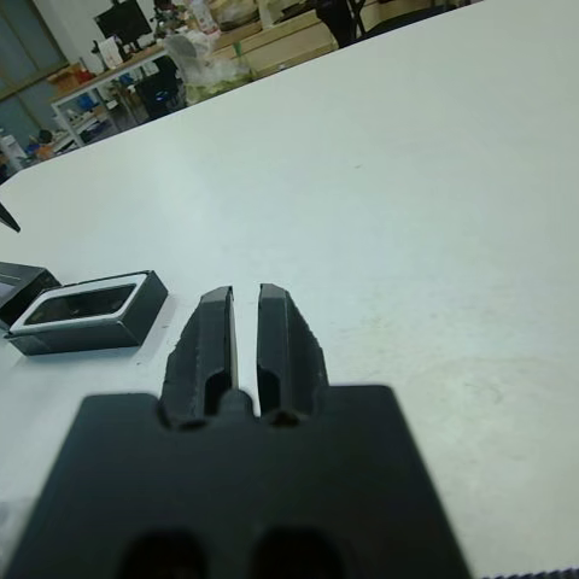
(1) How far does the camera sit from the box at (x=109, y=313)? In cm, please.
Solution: 21.4cm
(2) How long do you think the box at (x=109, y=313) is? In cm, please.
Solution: 10.8cm
